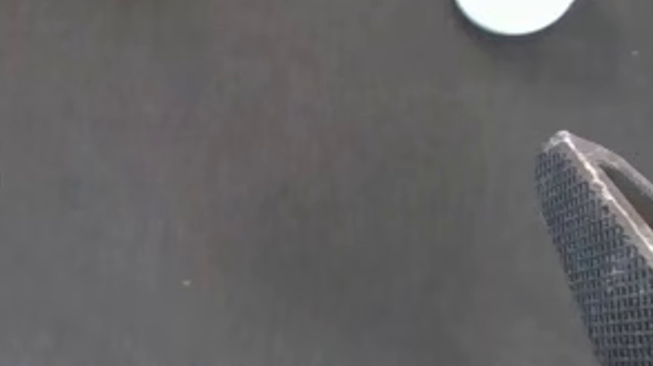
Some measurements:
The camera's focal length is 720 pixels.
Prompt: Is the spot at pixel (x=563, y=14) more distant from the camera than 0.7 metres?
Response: No.

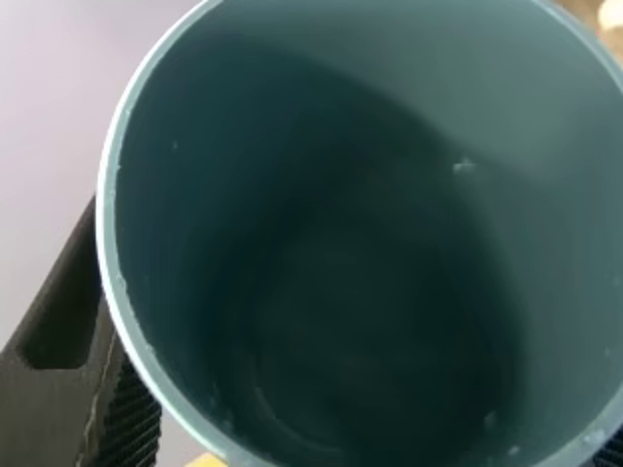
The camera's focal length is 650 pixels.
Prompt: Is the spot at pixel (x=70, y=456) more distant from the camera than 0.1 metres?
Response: No.

